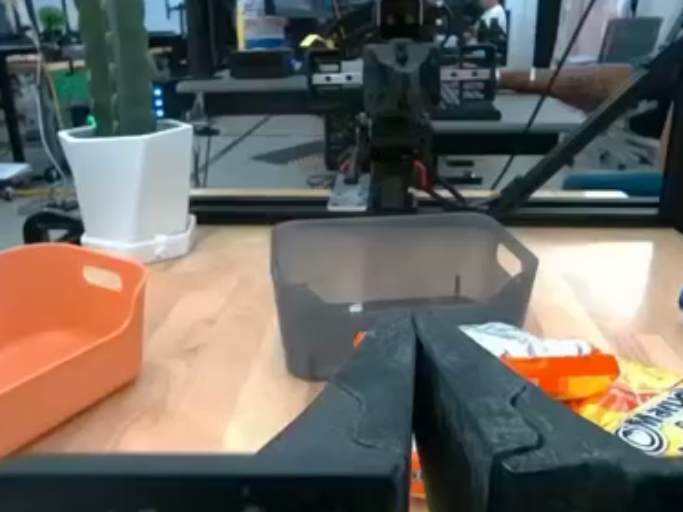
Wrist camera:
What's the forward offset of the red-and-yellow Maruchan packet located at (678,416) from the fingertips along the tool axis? Still 134 mm.
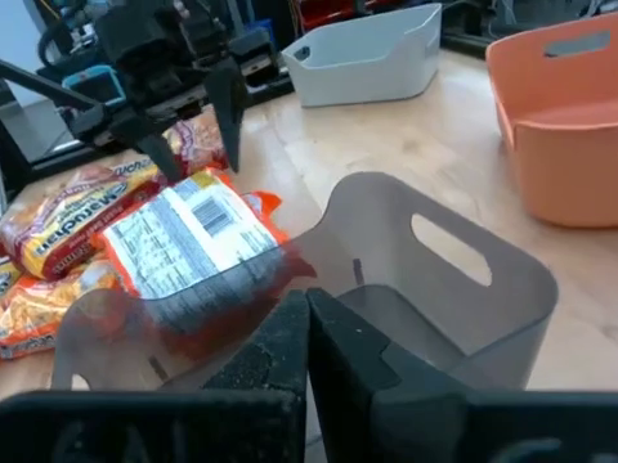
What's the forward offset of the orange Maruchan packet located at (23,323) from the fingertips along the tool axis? Still 173 mm.
